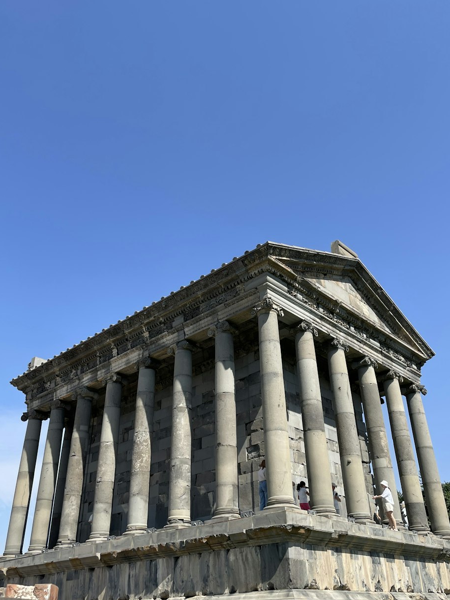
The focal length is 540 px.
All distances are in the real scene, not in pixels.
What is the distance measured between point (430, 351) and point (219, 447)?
43.4ft

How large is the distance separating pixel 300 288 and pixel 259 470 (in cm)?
639

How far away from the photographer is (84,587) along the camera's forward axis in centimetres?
1750

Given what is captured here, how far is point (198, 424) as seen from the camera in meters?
21.0

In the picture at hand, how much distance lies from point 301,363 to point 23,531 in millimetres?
14822

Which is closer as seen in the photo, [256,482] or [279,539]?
[279,539]

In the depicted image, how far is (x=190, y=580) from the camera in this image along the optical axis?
14656mm

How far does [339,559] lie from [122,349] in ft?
38.8

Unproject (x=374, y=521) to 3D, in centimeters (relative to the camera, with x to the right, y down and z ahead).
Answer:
(552, 820, 1973)

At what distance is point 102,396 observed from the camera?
2547cm

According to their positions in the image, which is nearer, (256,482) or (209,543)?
(209,543)

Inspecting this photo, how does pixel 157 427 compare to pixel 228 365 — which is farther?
pixel 157 427

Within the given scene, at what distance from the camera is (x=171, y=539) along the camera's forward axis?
15482 millimetres

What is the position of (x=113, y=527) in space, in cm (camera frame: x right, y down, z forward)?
(-455, 933, 2191)

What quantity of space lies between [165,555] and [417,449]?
11631 mm

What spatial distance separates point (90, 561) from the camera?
1752cm

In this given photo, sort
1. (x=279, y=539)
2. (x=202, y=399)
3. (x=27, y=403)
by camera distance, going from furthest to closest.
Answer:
(x=27, y=403) > (x=202, y=399) > (x=279, y=539)

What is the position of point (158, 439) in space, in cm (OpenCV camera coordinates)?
(-273, 580, 2217)

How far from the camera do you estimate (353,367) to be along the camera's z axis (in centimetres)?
2139

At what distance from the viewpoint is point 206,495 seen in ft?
63.2

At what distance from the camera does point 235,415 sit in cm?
1755

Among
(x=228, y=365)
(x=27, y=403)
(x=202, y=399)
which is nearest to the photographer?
(x=228, y=365)

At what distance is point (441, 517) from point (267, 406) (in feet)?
33.1
